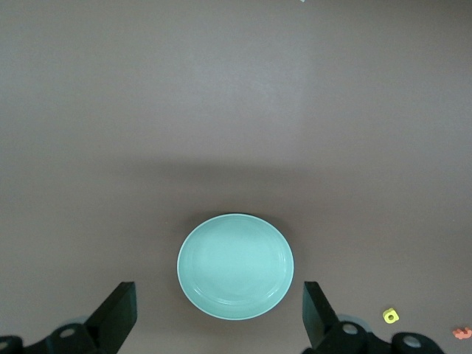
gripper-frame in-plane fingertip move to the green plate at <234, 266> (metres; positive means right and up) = 0.004, -0.121
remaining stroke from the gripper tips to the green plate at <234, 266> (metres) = 0.333
